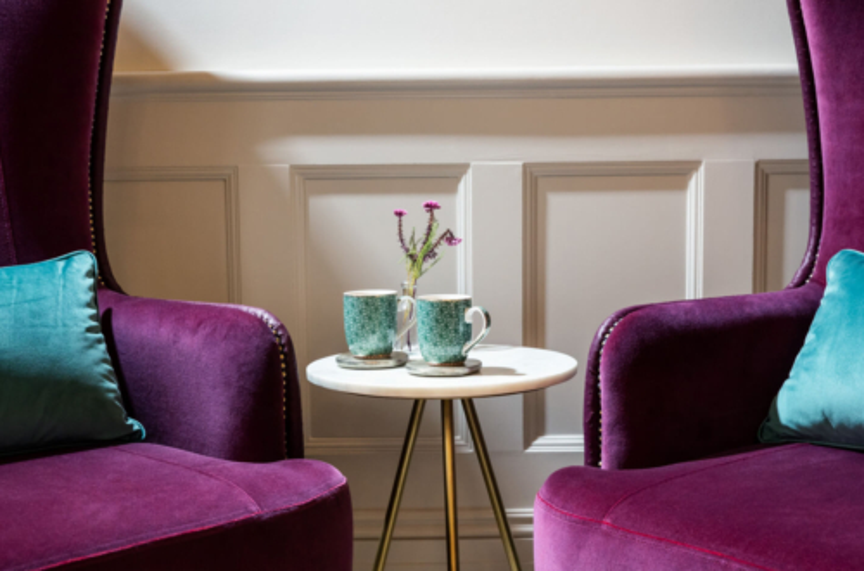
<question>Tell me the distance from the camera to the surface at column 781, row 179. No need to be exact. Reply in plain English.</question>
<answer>It's about 2.1 m away.</answer>
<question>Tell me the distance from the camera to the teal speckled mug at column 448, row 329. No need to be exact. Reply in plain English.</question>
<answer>It's about 1.7 m away.</answer>
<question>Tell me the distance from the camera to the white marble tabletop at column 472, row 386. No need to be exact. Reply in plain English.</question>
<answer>It's about 1.6 m away.</answer>
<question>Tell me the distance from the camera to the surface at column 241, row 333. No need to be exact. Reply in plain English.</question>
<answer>It's about 1.6 m away.</answer>
